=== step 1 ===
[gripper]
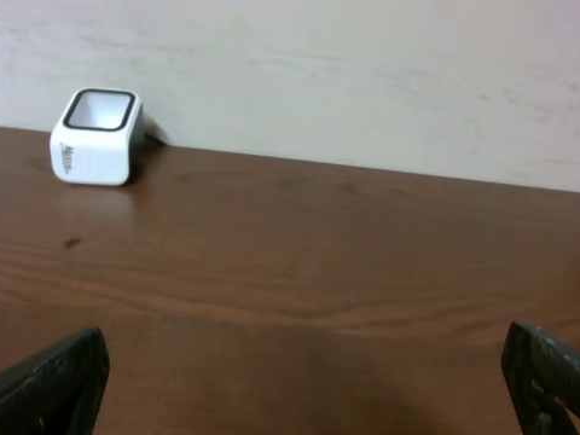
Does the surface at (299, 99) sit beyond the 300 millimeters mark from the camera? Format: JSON {"result": true}
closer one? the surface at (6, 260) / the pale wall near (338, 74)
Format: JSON {"result": "surface at (6, 260)"}
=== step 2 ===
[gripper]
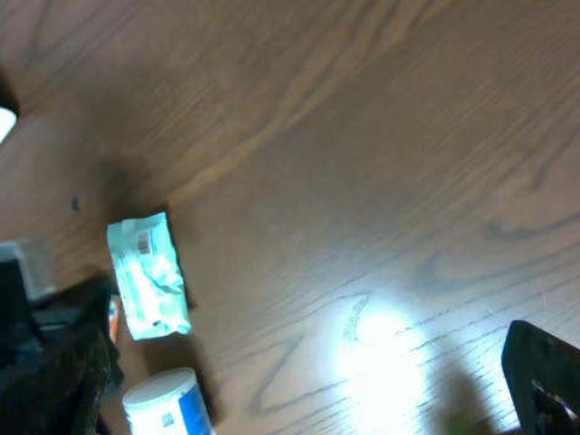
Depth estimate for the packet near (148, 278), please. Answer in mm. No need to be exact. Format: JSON {"result_mm": 415}
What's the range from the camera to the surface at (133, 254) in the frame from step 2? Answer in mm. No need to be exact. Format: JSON {"result_mm": 417}
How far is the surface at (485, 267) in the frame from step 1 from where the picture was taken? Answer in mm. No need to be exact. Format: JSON {"result_mm": 424}
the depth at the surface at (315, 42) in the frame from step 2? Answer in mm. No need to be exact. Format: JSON {"result_mm": 365}
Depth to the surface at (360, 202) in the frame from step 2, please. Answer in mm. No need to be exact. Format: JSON {"result_mm": 375}
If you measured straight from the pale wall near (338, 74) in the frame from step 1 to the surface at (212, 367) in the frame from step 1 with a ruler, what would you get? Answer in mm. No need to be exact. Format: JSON {"result_mm": 431}
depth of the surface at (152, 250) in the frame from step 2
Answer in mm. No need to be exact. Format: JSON {"result_mm": 416}
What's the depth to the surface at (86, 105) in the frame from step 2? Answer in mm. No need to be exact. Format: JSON {"result_mm": 432}
